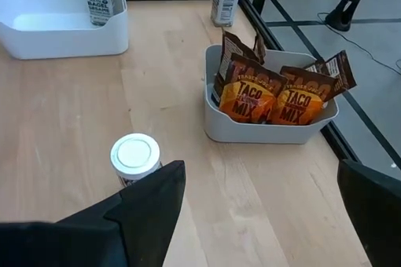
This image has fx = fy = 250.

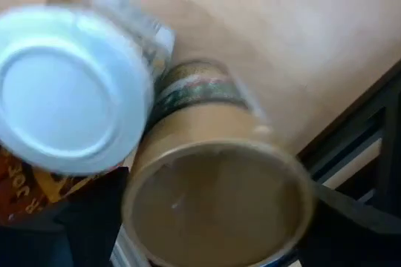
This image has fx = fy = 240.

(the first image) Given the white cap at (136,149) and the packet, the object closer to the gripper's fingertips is the white cap.
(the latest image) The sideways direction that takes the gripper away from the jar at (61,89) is right.
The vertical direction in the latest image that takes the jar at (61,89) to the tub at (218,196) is down.
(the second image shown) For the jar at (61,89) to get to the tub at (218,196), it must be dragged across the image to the right.
